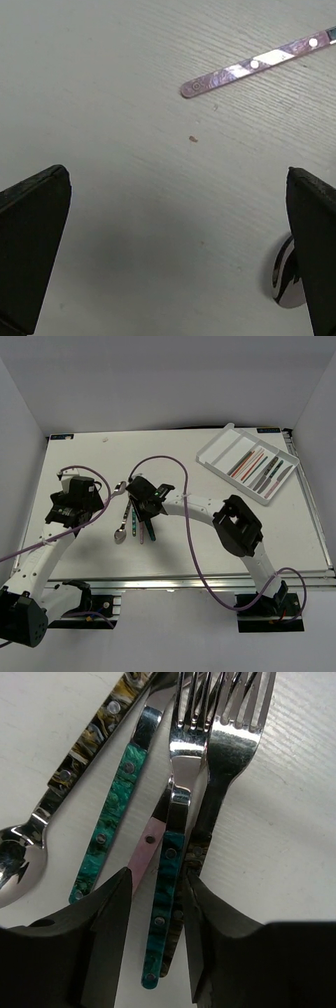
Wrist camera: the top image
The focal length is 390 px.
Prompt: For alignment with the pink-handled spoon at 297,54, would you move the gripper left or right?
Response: right

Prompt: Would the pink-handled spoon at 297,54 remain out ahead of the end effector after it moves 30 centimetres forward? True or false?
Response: false

